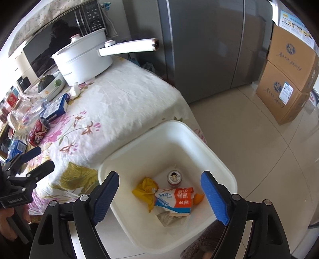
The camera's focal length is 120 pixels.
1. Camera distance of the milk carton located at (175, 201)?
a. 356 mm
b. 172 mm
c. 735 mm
a.
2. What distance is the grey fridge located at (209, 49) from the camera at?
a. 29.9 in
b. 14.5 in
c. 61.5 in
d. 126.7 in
b.
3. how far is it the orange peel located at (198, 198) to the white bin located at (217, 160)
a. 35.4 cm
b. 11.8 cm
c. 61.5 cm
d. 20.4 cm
d.
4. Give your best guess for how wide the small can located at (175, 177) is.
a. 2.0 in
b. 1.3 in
a.
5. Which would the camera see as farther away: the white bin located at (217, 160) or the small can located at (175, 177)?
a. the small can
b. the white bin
a.
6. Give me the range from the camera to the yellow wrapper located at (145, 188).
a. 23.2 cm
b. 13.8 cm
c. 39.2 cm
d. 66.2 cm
c.
